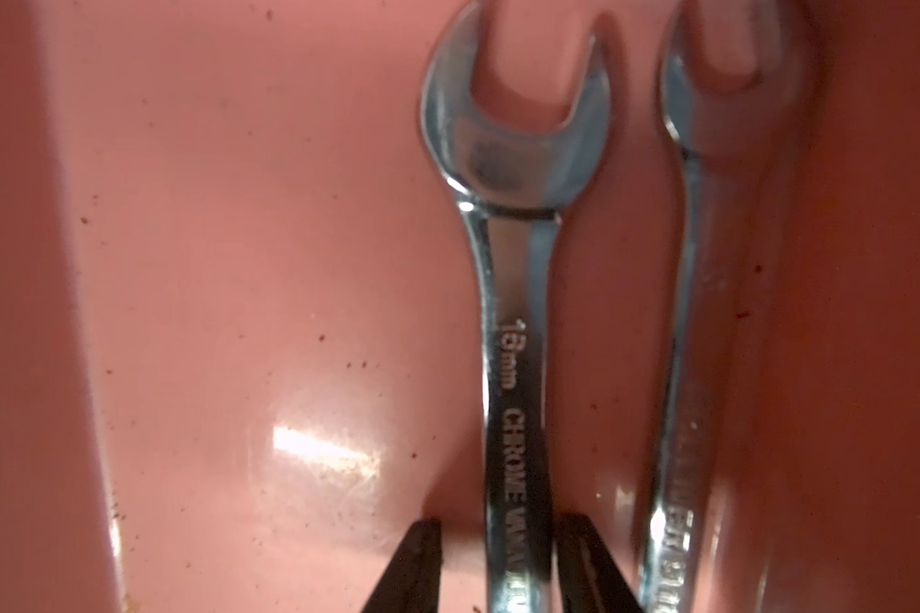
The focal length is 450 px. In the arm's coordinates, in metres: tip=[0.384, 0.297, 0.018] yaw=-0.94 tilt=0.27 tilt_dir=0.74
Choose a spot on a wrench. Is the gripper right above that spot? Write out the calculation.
Wrench: at (517, 176)
Spot straight below the gripper: (496, 545)
Gap right in the picture ~ 0.003 m
Gap up in the picture ~ 0.071 m
Picture right, in the arm's axes = (cos(yaw), sin(yaw)) = (cos(-0.94), sin(-0.94)) = (0.590, -0.808)
Picture up, in the arm's axes = (-sin(yaw), cos(yaw)) = (0.808, 0.590)
Move = gap right * picture right + gap up * picture up = 0.003 * (0.590, -0.808) + 0.071 * (0.808, 0.590) = (0.059, 0.039) m
New position = tip + move = (0.384, 0.297) + (0.059, 0.039) = (0.443, 0.336) m
Length of the move = sqrt(0.059**2 + 0.039**2) = 0.071 m
Lined up (within 0.02 m)? 0.071 >= 0.02, so no
